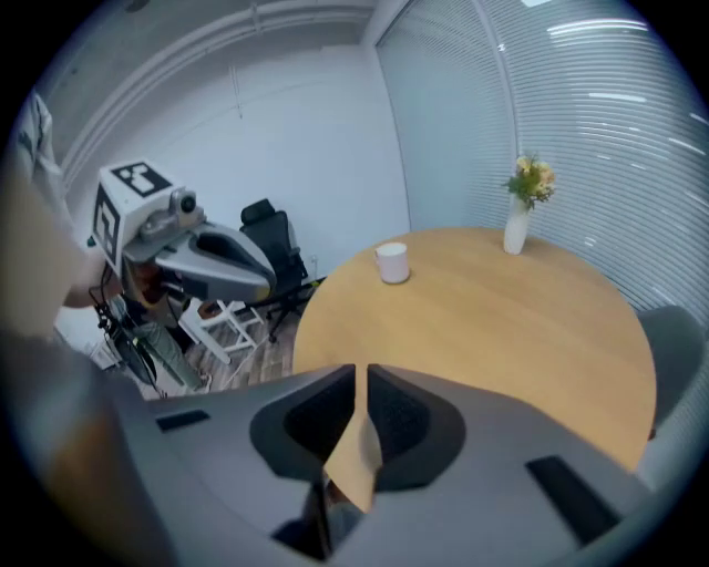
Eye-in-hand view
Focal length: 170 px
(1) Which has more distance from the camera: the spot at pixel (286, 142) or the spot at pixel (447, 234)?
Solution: the spot at pixel (286, 142)
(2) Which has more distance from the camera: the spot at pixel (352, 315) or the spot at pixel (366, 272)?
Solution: the spot at pixel (366, 272)
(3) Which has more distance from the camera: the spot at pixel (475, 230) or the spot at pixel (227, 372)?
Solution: the spot at pixel (227, 372)
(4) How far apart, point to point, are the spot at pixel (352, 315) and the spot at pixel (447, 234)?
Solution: 0.590 m
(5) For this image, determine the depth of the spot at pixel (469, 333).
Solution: 0.277 m
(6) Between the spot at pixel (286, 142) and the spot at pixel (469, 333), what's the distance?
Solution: 1.932 m
